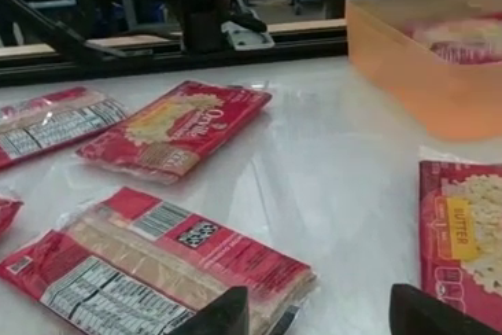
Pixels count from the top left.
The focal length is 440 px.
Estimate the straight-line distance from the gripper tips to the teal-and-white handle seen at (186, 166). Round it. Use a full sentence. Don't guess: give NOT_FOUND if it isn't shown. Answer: NOT_FOUND
